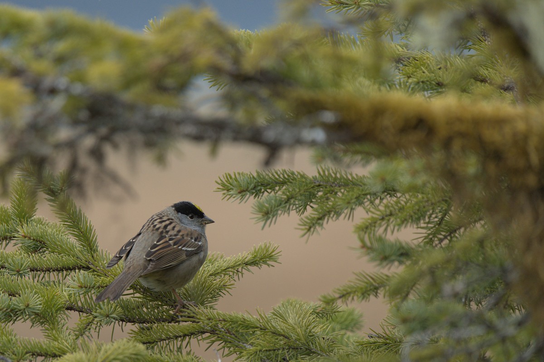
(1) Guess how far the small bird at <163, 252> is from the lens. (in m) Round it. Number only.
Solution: 0.62
